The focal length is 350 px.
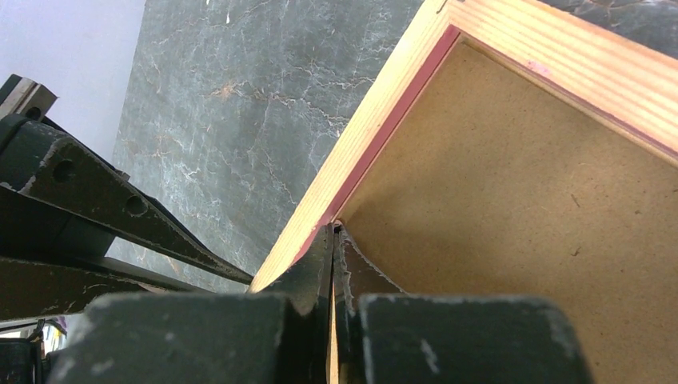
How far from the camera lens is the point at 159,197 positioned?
35.1 cm

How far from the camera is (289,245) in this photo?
0.167m

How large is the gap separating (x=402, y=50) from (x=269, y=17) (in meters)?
0.137

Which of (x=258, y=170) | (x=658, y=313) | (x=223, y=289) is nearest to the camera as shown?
(x=658, y=313)

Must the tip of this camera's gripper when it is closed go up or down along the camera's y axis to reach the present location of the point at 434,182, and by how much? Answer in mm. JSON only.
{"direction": "up", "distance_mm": 21}

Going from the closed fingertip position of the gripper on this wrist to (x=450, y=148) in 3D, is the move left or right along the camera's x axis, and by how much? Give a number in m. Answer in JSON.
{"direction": "right", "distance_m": 0.041}

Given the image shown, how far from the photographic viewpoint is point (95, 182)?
0.120 metres

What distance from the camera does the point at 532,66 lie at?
94 mm

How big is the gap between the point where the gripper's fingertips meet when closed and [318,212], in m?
0.011

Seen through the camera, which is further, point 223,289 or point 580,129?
point 223,289

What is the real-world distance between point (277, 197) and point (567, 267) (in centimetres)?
15.2

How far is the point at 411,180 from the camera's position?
5.12 inches

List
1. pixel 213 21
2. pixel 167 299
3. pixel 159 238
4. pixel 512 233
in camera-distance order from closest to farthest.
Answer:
pixel 167 299 < pixel 512 233 < pixel 159 238 < pixel 213 21

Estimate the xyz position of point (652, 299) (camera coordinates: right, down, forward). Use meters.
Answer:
(0.076, 0.026, 0.083)

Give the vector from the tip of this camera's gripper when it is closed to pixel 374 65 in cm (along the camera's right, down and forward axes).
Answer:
(1.9, -7.6, 1.1)

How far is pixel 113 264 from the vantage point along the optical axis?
15.6 cm

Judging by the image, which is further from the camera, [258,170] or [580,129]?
[258,170]

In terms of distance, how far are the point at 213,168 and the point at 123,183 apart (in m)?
0.139

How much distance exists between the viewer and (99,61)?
1.630 ft

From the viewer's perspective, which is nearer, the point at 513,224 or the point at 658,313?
the point at 658,313

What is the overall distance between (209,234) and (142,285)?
123 mm

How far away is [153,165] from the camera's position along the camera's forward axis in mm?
369

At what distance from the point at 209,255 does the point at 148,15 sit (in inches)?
14.91

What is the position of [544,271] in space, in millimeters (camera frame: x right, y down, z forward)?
(60, 22, 98)

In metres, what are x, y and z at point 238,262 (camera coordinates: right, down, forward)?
(-0.068, 0.047, 0.237)

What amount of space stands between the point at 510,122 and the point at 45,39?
58.5 cm

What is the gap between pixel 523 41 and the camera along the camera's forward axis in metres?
0.096
